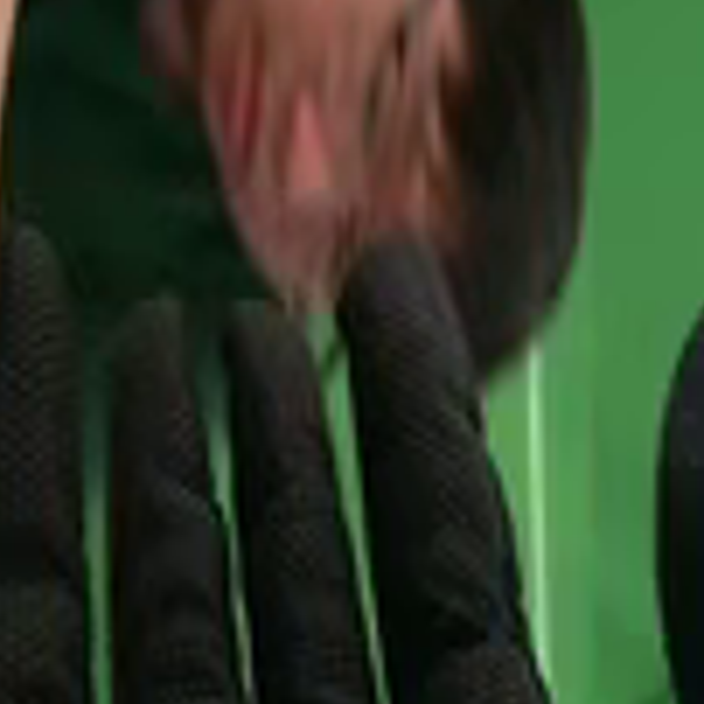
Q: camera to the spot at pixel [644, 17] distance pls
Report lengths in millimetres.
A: That's 1435 millimetres.
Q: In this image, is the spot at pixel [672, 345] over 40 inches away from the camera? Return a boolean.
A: True
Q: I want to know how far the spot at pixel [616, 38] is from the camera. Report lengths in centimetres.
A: Maybe 143.1 centimetres.
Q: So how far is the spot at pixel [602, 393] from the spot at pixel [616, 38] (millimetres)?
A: About 341 millimetres, straight-line.
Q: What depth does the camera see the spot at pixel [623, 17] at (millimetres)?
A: I'd say 1434 millimetres.
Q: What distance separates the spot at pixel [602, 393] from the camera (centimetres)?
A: That's 139.7 centimetres.
